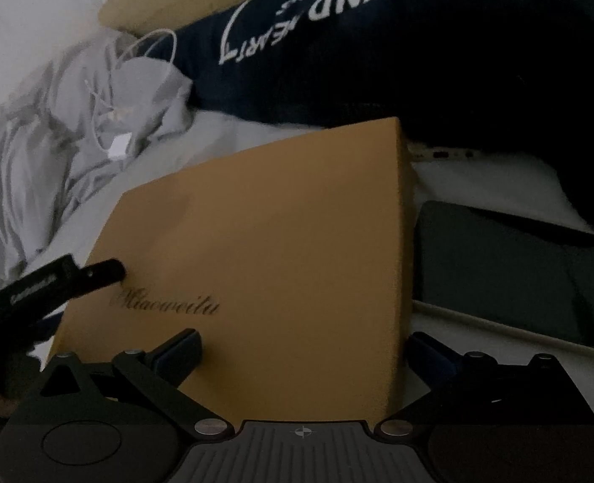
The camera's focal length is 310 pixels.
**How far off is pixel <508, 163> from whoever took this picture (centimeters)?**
About 20.1 cm.

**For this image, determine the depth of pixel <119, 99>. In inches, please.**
About 20.8 in.

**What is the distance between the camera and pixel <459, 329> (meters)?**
About 0.139 m.

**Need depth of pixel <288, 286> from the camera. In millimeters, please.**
About 128 mm.

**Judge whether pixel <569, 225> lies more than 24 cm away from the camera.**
No.

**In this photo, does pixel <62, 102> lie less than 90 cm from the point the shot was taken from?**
Yes.

